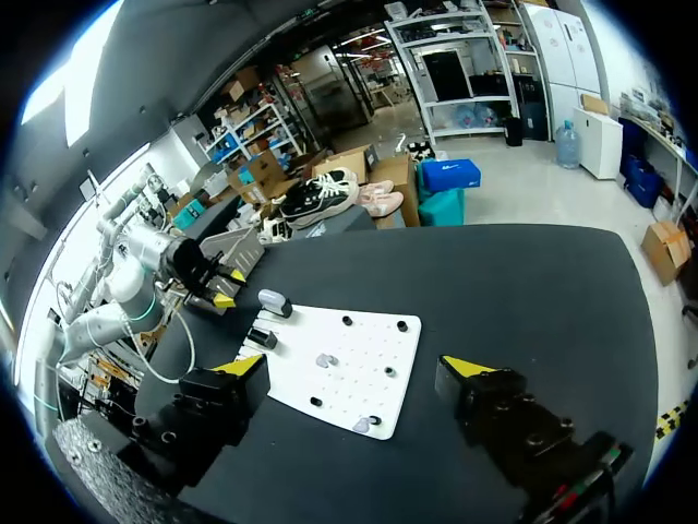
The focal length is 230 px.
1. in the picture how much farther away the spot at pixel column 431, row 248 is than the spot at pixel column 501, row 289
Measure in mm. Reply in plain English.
Close to 101 millimetres.
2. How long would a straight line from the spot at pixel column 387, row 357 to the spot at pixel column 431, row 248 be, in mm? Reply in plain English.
Around 195 millimetres.
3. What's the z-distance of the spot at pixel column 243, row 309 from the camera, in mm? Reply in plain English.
462 millimetres from the camera.
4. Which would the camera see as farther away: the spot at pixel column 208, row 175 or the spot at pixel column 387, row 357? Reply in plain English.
Looks like the spot at pixel column 208, row 175.
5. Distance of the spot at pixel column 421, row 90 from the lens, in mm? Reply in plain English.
Around 2085 millimetres.
